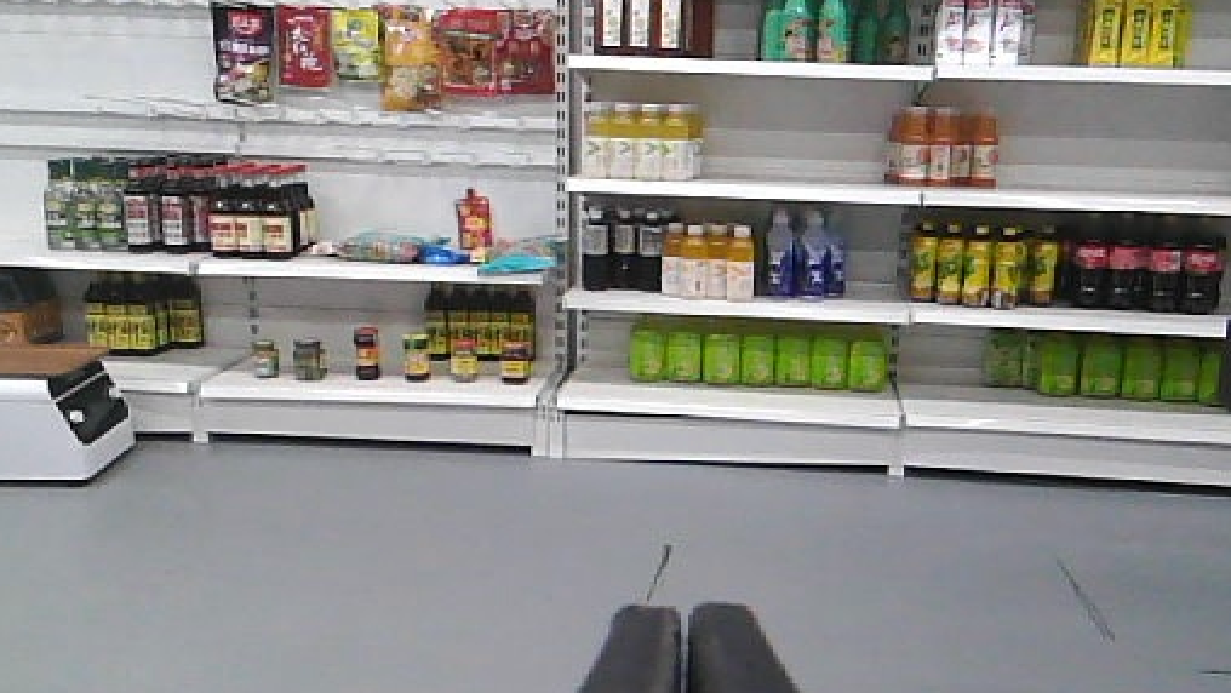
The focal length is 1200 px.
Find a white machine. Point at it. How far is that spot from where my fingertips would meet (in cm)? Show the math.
Where the fingertips would meet: pixel (683, 691), depth ≈ 12.0 cm
White machine: pixel (23, 413), depth ≈ 274.8 cm
Ahead = object depth - fingertip depth = 274.8 - 12.0 = 262.8 cm
Right of the fingertips ≈ -149.5 cm
Down from the fingertips ≈ 1.8 cm
Straight-line distance = √(ahead² + right² + down²) = √(262.8² + (-149.5)² + 1.8²) = 302.4 cm
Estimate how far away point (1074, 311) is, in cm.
301.4
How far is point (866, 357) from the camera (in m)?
3.14
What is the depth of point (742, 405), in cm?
304.6
